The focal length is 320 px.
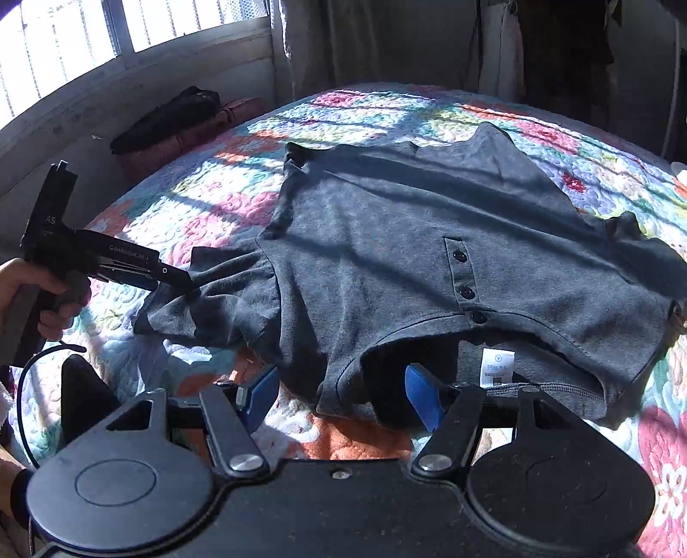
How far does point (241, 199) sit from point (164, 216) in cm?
15.2

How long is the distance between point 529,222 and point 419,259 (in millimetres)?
151

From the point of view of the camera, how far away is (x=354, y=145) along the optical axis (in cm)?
52.2

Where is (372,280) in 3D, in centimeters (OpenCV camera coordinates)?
(2.9, -1.6, 28.6)

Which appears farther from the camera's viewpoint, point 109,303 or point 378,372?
point 109,303

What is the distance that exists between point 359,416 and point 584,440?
0.17 m

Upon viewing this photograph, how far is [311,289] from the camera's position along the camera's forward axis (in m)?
0.29

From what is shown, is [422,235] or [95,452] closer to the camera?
[95,452]

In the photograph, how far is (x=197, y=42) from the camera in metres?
0.78

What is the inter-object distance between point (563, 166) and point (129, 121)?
114.7 cm

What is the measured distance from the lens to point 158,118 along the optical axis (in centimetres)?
61.3

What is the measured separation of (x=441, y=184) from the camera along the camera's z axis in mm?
382

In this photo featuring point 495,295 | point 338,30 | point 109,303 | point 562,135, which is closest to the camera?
point 495,295

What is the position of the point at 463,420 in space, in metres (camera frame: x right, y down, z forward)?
(0.031, 0.030, 0.072)

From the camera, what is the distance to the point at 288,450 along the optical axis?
203mm

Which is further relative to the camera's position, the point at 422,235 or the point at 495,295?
the point at 422,235

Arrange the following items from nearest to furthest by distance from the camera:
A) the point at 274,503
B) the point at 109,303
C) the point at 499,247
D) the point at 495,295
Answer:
the point at 274,503
the point at 495,295
the point at 499,247
the point at 109,303

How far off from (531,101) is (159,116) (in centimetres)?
117.4

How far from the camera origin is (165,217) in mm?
466

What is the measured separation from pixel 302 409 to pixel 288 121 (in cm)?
71.2

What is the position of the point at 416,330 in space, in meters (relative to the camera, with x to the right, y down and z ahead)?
(0.058, 0.024, 0.241)

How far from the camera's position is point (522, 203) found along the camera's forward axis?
1.104ft

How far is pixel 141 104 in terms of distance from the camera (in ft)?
2.44
